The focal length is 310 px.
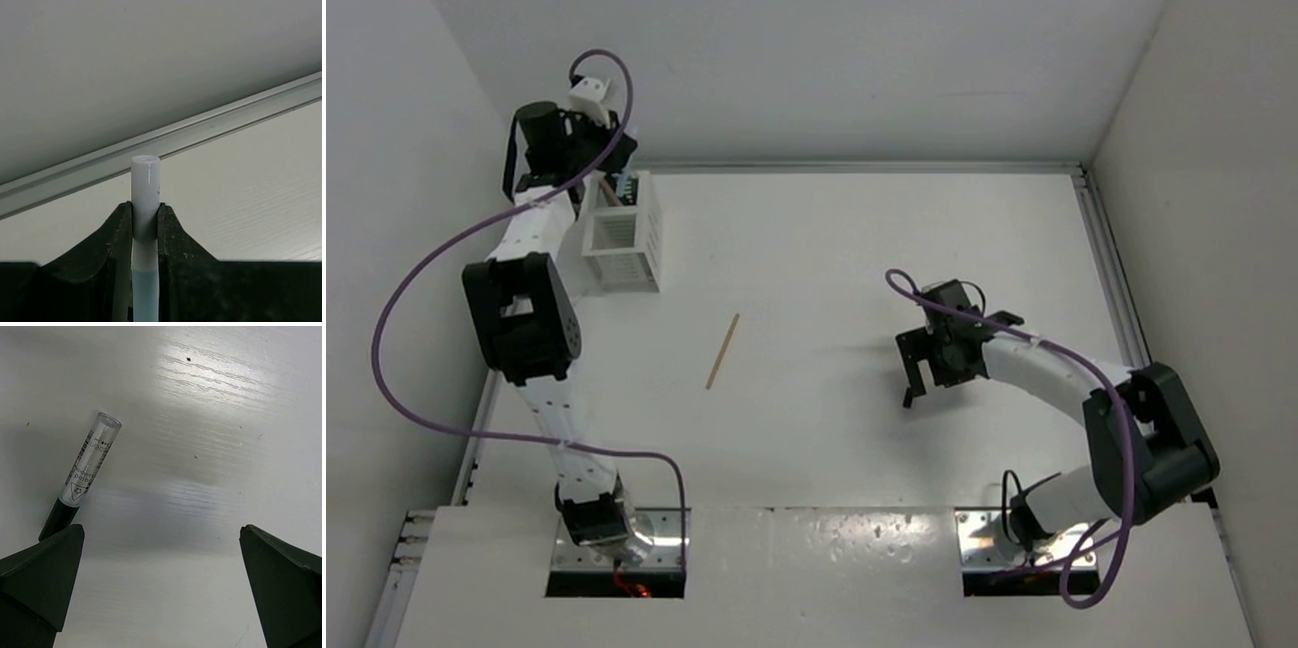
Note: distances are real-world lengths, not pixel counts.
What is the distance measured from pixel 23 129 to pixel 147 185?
268 mm

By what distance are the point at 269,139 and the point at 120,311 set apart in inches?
13.83

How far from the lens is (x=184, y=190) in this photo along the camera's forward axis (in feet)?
1.22

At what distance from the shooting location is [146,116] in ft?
1.36

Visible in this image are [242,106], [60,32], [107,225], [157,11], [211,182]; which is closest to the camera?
[107,225]

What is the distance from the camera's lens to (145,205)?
5.10 inches

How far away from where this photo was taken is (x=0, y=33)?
25.5 centimetres

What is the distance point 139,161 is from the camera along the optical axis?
12.6cm

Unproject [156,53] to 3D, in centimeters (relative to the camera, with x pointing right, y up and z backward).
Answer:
(-0.5, 11.5, -33.6)

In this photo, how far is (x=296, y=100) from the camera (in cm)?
43.9

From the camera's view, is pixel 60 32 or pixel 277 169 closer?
pixel 60 32

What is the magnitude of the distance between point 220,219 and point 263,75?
0.22 metres

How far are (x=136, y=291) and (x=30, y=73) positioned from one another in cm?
23.8

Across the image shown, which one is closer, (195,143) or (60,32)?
(60,32)

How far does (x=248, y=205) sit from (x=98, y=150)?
0.664 feet

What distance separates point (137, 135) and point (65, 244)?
176 mm

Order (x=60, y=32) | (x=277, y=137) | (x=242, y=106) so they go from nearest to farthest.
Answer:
(x=60, y=32)
(x=277, y=137)
(x=242, y=106)

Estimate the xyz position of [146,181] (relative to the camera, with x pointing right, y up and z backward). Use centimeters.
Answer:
(-0.6, -0.8, -12.6)

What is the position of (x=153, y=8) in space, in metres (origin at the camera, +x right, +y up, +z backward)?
(-0.007, 0.142, -0.292)

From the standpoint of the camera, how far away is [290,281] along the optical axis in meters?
0.03

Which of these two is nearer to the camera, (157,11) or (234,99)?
(157,11)

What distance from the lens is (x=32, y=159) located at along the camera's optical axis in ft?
1.28

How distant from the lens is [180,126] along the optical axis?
42.3cm
